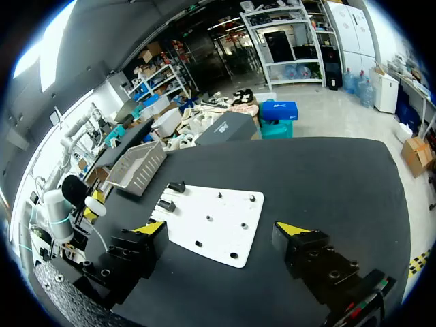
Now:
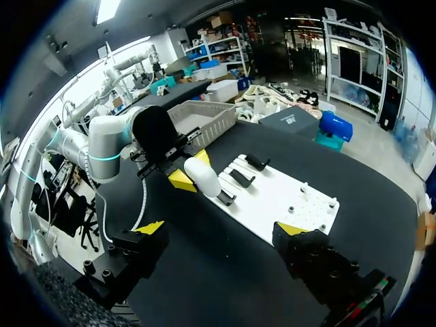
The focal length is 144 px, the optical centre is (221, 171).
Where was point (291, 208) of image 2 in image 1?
[208, 216]
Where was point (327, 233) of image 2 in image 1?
[253, 229]
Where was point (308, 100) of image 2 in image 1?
[242, 99]
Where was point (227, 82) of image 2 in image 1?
[169, 112]
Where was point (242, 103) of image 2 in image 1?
[184, 129]
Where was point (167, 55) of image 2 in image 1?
[113, 103]
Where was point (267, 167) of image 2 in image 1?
[187, 187]
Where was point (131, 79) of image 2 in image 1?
[88, 137]
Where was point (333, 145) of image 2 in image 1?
[281, 130]
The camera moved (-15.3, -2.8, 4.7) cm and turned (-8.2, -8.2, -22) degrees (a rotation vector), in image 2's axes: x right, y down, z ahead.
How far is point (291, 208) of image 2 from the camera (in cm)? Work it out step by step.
In image 1: (208, 216)
Lens distortion: too large to triangulate
Depth ~ 26.0 cm
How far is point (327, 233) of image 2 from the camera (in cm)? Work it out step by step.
In image 1: (253, 229)
Lens distortion: too large to triangulate
Depth ~ 20.7 cm
